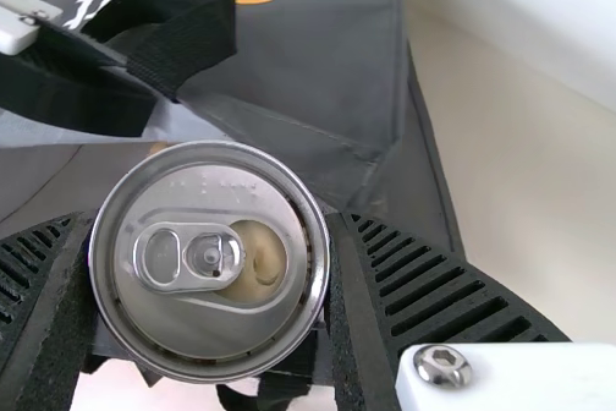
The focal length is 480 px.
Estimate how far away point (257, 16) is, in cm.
26.7
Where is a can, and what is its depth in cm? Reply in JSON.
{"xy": [209, 253], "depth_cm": 10.5}
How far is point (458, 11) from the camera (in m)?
0.449
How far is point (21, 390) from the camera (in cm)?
6.7
